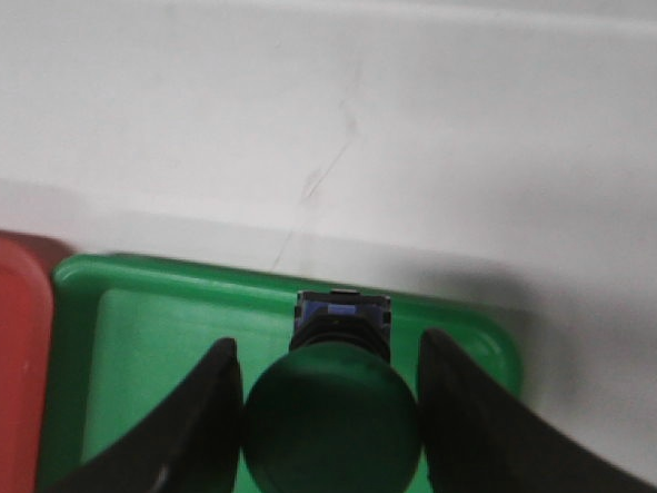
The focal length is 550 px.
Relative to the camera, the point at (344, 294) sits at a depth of 16.6 cm.
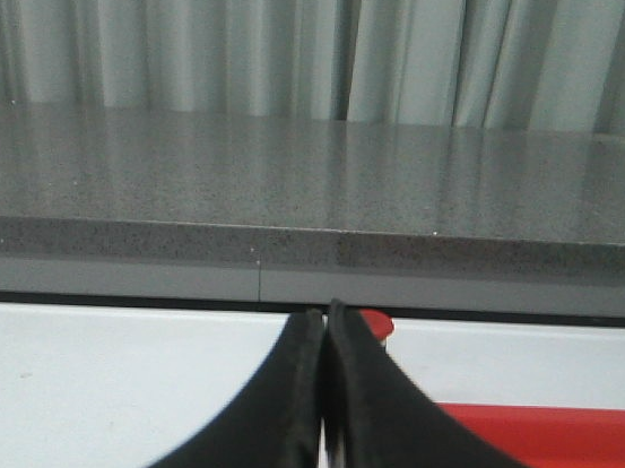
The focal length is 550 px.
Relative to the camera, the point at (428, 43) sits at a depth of 109.0 cm.
